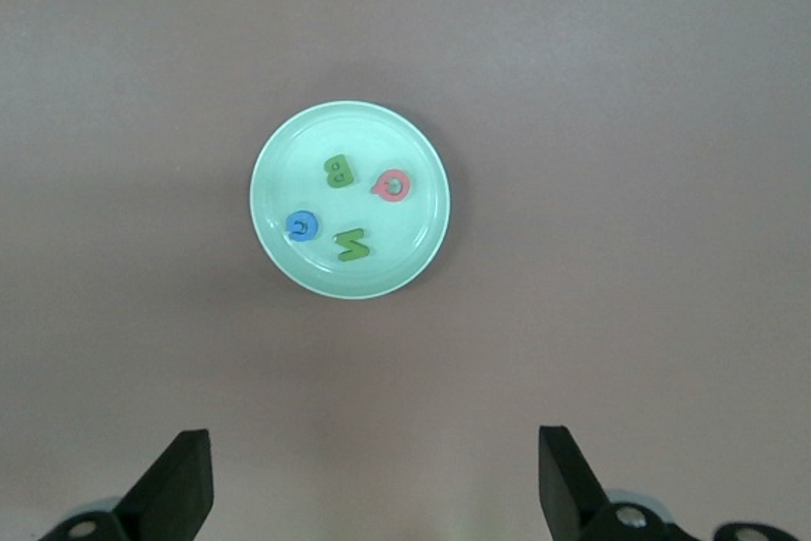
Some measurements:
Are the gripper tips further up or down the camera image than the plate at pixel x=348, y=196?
down
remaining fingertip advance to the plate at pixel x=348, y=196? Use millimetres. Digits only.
414
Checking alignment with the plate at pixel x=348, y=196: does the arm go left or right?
left
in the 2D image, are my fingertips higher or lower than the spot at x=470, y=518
higher
